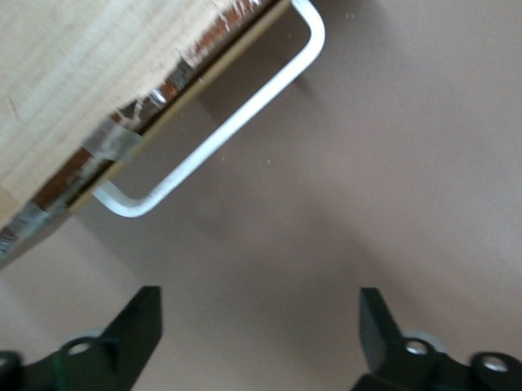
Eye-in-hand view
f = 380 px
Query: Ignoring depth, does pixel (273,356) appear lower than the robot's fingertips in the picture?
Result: Yes.
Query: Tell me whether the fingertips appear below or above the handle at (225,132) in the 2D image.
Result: Below.
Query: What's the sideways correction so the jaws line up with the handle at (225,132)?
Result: 0.9 inches left.
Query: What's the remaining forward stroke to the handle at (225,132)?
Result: 2.2 inches.
